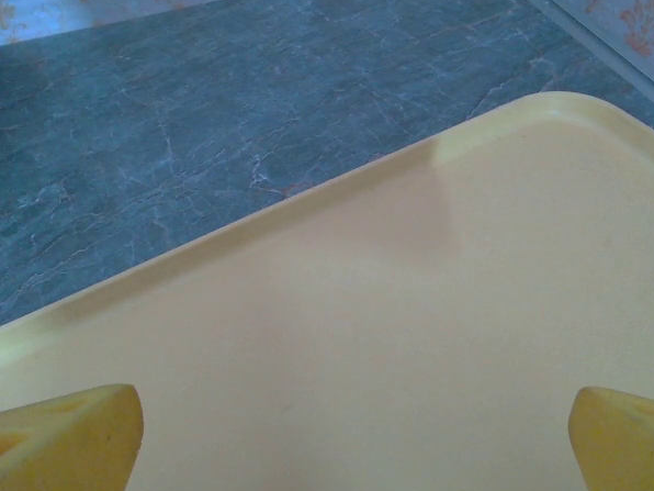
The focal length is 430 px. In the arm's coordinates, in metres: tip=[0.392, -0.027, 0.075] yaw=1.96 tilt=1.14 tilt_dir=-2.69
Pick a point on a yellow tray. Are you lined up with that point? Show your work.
Yellow tray: pixel (376, 345)
Where the gripper would land if it went straight down: (378, 466)
Gap right in the image ≈ 0.001 m
Gap up in the image ≈ 0.042 m
Image right, in the arm's axes = (cos(yaw), sin(yaw)) = (cos(1.96), sin(1.96)) = (-0.379, 0.925)
Image up, in the arm's axes = (-sin(yaw), cos(yaw)) = (-0.925, -0.379)
Move = gap right * image right + gap up * image up = 0.001 * (-0.379, 0.925) + 0.042 * (-0.925, -0.379) = (-0.039, -0.015) m
Goal = tip + move = (0.392, -0.027) + (-0.039, -0.015) = (0.353, -0.042) m
Distance to move = sqrt((-0.039)^2 + (-0.015)^2) = 0.042 m
Lined up (within 0.02 m)? 0.042 >= 0.02, so no
